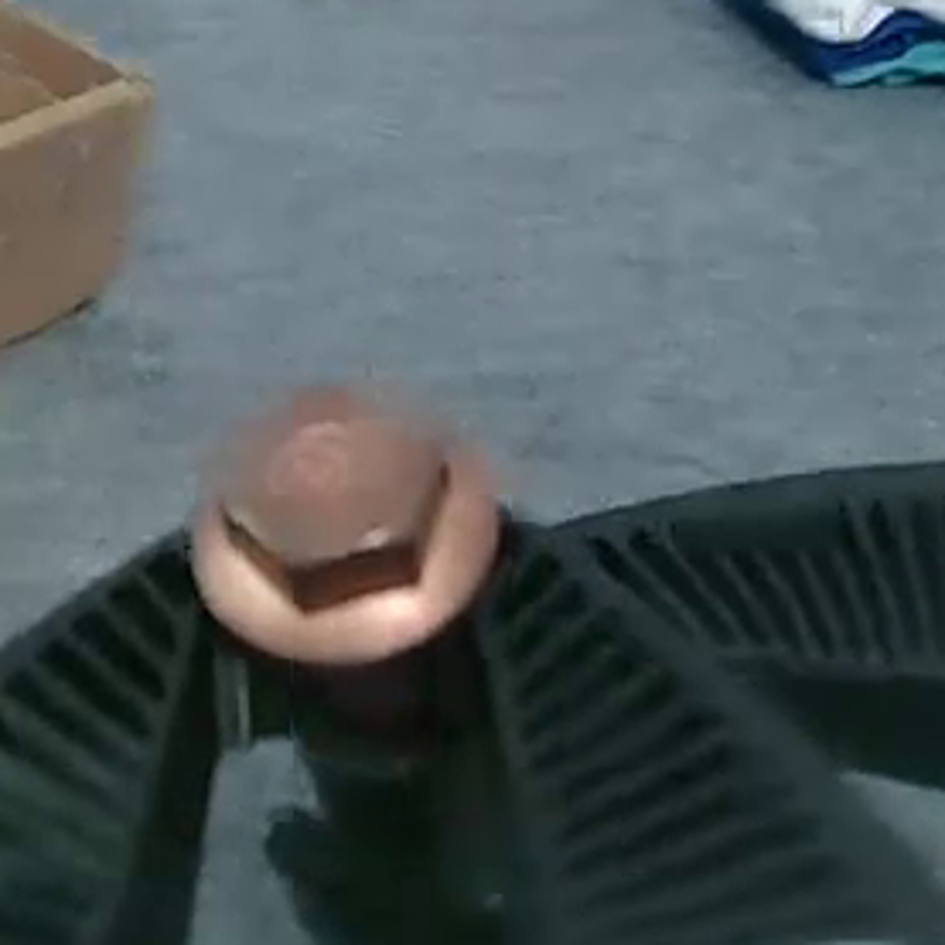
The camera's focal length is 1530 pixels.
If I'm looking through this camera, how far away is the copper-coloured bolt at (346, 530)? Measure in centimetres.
11.3 cm or so.
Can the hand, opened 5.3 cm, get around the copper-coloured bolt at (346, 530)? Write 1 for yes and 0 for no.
1
